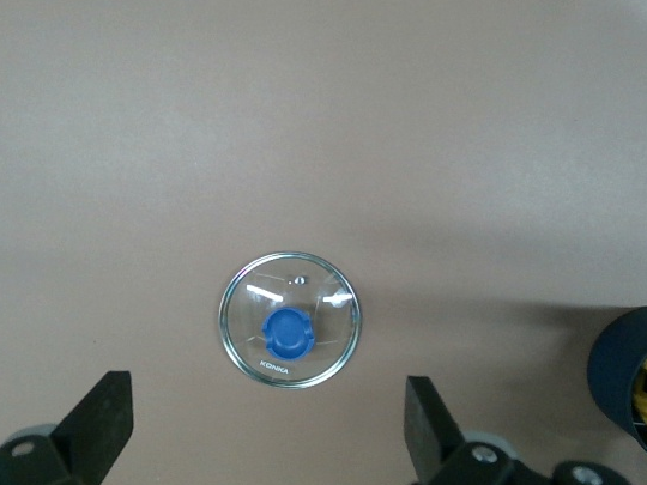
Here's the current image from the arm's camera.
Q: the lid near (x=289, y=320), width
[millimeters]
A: Roughly 174 millimeters.
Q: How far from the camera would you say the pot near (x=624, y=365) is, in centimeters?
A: Around 50.8 centimeters.
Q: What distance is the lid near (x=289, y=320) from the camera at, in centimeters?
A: Roughly 52.4 centimeters.
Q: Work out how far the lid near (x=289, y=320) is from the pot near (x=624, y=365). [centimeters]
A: I'd say 37.4 centimeters.
